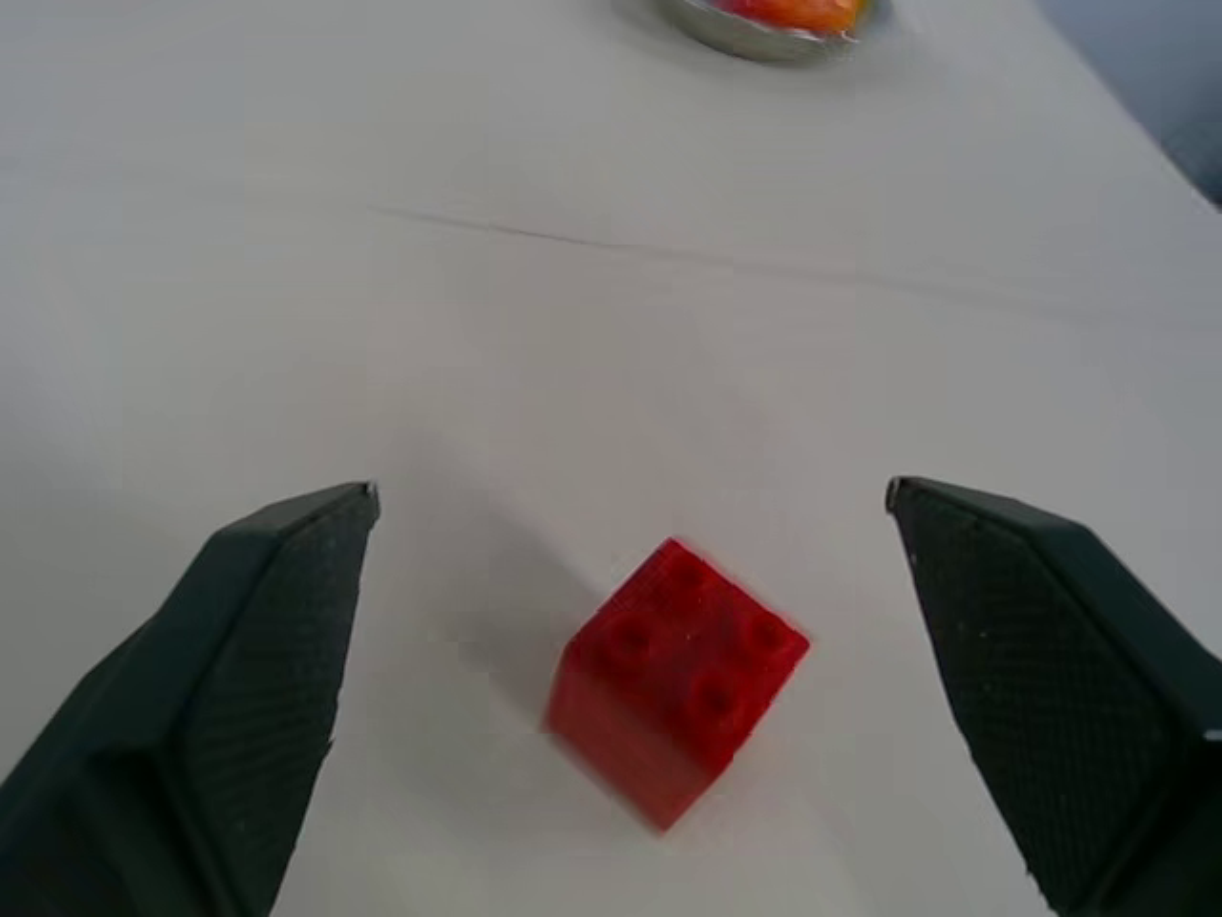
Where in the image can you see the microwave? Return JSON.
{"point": null}
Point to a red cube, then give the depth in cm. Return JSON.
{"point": [678, 679], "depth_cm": 12}
